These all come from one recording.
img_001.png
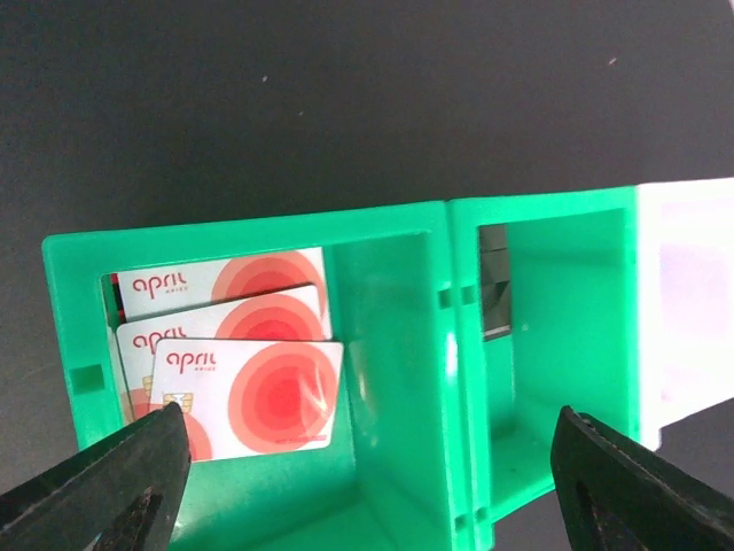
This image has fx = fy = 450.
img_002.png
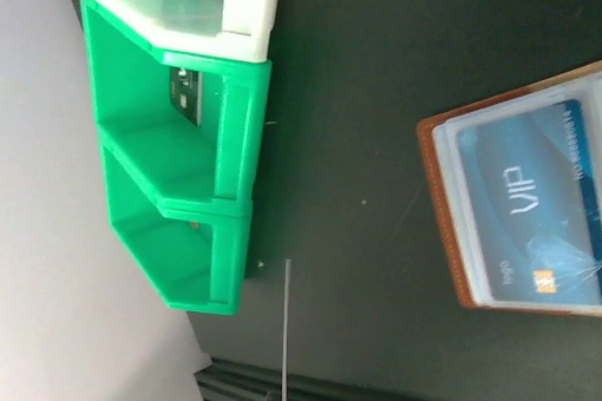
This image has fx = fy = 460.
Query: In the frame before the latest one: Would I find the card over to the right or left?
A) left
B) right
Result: A) left
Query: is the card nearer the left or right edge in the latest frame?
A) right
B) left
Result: A) right
